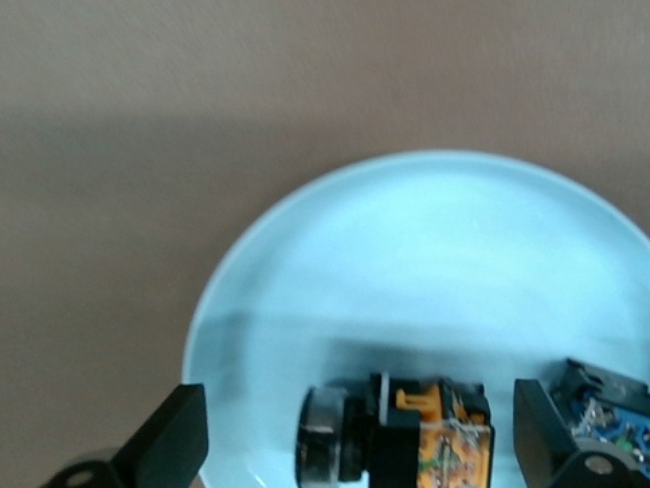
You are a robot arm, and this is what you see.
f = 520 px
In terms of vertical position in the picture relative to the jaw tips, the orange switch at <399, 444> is further down.
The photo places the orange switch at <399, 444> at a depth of 0.172 m.
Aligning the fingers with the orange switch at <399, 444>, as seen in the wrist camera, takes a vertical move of 0.021 m down.
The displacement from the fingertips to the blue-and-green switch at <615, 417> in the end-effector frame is 0.082 m to the right, 0.011 m down and 0.004 m forward.
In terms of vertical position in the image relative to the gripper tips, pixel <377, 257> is further up.
